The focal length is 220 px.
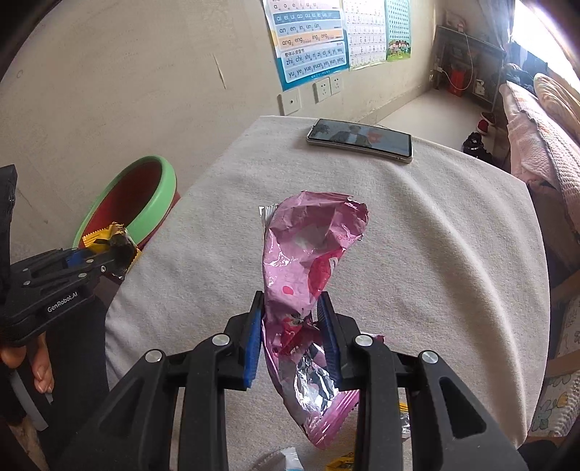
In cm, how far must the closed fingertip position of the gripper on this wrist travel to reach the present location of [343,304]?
7.6

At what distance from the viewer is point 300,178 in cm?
27.9

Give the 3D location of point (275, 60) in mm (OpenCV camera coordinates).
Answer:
(-44, -575, 521)

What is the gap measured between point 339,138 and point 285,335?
298 mm

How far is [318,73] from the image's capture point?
657mm

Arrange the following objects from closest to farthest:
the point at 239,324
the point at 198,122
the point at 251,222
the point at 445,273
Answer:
1. the point at 239,324
2. the point at 445,273
3. the point at 251,222
4. the point at 198,122

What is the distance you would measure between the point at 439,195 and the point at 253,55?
614 mm

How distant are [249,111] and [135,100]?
0.354 metres

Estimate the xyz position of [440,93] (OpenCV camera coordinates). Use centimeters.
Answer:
(143.2, -143.3, 137.9)

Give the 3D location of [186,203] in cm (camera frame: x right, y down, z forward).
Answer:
(-14.9, -5.9, 29.5)

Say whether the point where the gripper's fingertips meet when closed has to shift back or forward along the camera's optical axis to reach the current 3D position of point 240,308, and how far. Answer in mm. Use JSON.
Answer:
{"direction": "forward", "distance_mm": 71}

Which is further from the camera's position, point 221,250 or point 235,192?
point 235,192

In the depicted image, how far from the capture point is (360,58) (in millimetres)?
723

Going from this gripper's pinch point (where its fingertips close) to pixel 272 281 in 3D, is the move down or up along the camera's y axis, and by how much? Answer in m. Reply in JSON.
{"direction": "up", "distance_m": 0.018}

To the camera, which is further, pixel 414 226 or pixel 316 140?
pixel 316 140

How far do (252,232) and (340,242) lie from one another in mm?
145

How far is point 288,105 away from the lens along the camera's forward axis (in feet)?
2.214

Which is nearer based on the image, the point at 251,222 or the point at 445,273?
the point at 445,273

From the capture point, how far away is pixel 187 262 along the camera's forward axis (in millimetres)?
239

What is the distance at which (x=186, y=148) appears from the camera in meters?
0.530

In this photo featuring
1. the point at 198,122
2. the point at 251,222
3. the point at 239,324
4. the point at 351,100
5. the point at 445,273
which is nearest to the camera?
the point at 239,324

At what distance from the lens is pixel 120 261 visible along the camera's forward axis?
0.491 feet

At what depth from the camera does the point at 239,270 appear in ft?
0.730

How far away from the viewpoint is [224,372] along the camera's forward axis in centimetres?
6.5

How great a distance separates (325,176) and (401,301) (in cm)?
17.6

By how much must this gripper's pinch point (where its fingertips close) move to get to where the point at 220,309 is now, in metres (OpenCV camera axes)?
(-0.068, 0.027, 0.074)
